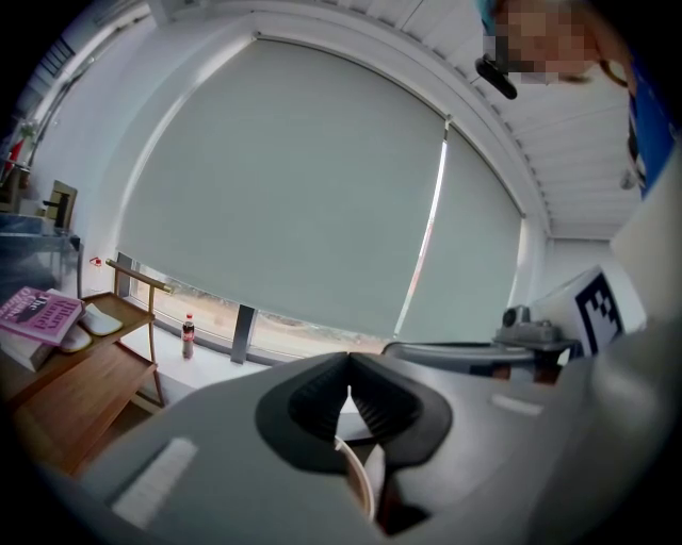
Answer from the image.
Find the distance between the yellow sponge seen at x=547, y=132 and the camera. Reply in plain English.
This image doesn't seem to have a yellow sponge in it.

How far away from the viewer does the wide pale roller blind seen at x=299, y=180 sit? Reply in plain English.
The depth of the wide pale roller blind seen at x=299, y=180 is 27.0 inches.

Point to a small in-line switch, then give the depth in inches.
I'd need a view that shows the small in-line switch, and this one doesn't.

